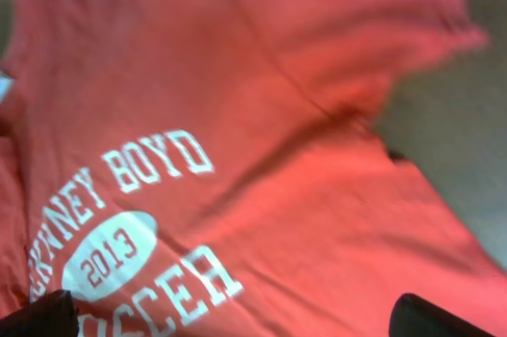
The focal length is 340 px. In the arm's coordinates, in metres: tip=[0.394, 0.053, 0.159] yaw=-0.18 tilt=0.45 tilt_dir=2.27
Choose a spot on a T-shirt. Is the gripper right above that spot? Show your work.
T-shirt: pixel (198, 197)
Going straight down, the gripper lands at: (314, 203)
Error right in the image ≈ -0.095 m
Error up in the image ≈ -0.002 m
Image right, in the arm's axes = (cos(yaw), sin(yaw)) = (cos(-0.18), sin(-0.18)) = (0.984, -0.179)
Image up, in the arm's axes = (-sin(yaw), cos(yaw)) = (0.179, 0.984)
Move = error right × image right + error up × image up = -0.095 × (0.984, -0.179) + (-0.002) × (0.179, 0.984) = (-0.094, 0.015) m
Target = tip + move = (0.394, 0.053) + (-0.094, 0.015) = (0.300, 0.068) m
Length of the move = √((-0.094)² + 0.015²) = 0.095 m
Lined up (within 0.02 m)? 0.095 ≥ 0.02, so no
